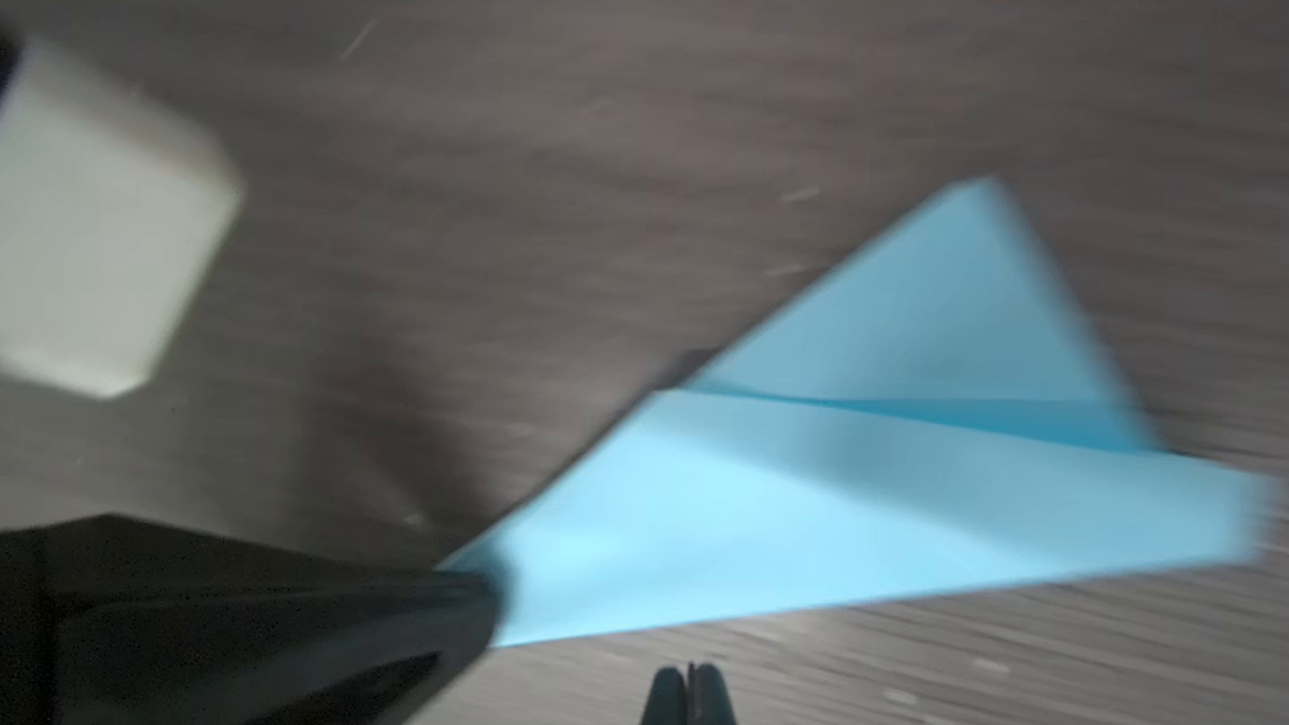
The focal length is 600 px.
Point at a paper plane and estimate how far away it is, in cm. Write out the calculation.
Location: (852, 514)
Edge pixels: (831, 272), (869, 601)
Apparent size = sqrt((869 - 831)**2 + (601 - 272)**2) = 331 px
Actual size ~ 6.9 cm
Distance from the camera = focal length * actual size / apparent size = 600 * 6.9 / 331 = 12.5 cm
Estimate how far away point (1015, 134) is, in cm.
11.1
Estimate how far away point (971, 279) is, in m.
0.118
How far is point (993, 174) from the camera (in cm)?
11.3
